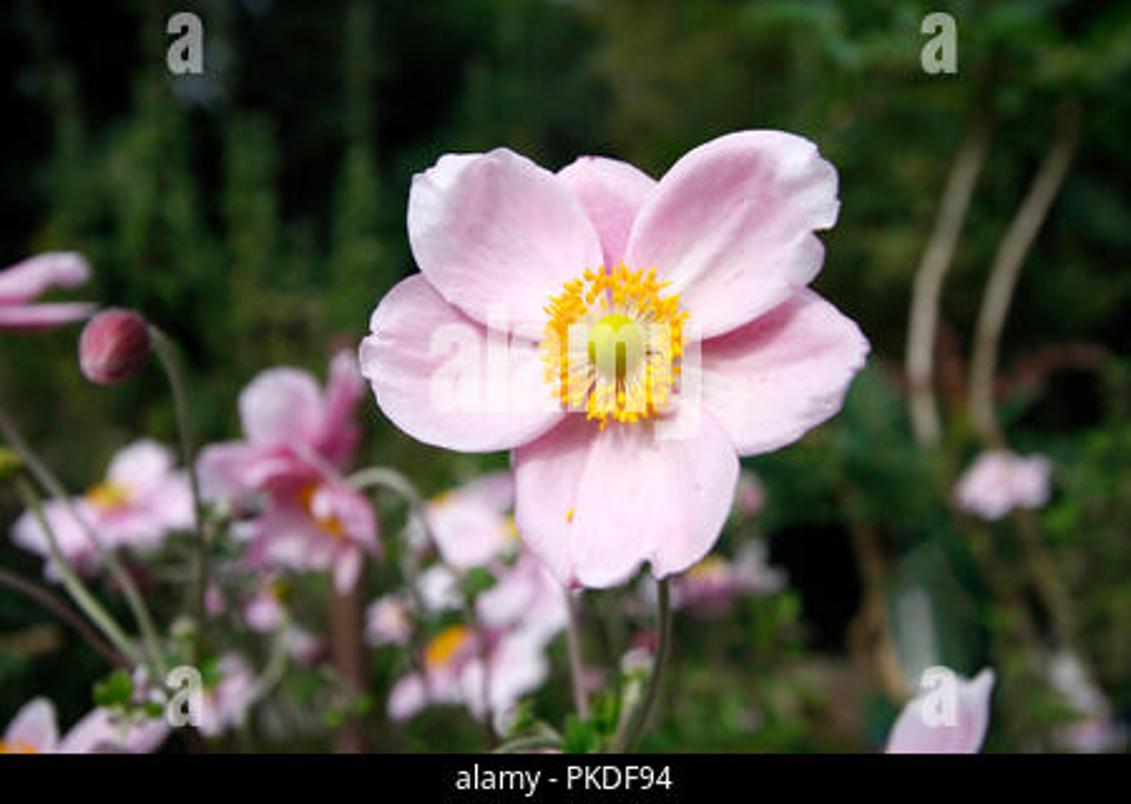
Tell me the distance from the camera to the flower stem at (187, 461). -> The flower stem at (187, 461) sits about 208 millimetres away.
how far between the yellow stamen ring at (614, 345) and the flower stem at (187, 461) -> They're about 65 millimetres apart.
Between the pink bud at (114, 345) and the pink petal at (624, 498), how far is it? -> Roughly 82 millimetres.
